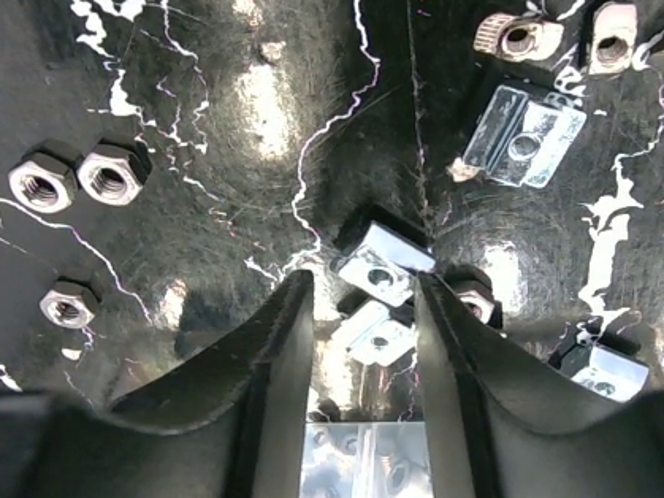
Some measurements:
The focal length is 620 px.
[request] Suppose a camera move to centre the hex nut located at (70, 303) is too large. Which side of centre will the hex nut located at (70, 303) end up on, right or left?
A: right
B: left
[reply] A: right
[request] Counting pixel rows from the top of the image, which of the hex nut located at (70, 303) or the silvery nut located at (41, 183) has the lower row index?
A: the silvery nut
B: the hex nut
[reply] A: the silvery nut
[request] If the photo is revealed on screen with a downward wipe, which of the hex nut located at (70, 303) or the silvery nut located at (41, 183) shows up first?
A: the silvery nut
B: the hex nut
[reply] A: the silvery nut
